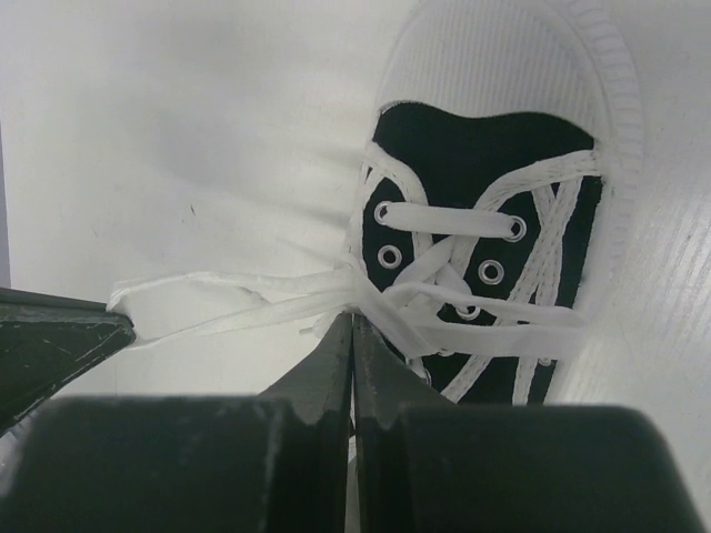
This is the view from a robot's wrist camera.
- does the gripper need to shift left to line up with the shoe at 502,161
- No
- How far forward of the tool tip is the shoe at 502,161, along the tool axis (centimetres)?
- 3.3 centimeters
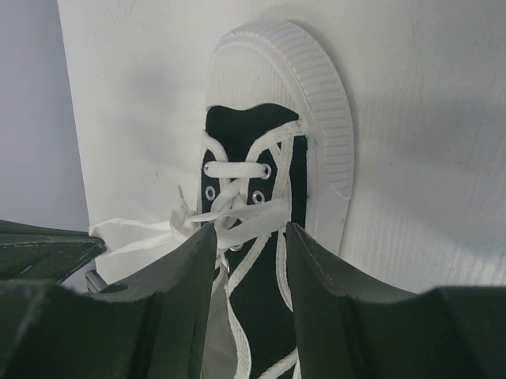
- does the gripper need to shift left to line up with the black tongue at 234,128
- Yes
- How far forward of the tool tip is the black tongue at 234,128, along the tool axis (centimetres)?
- 6.4 centimeters
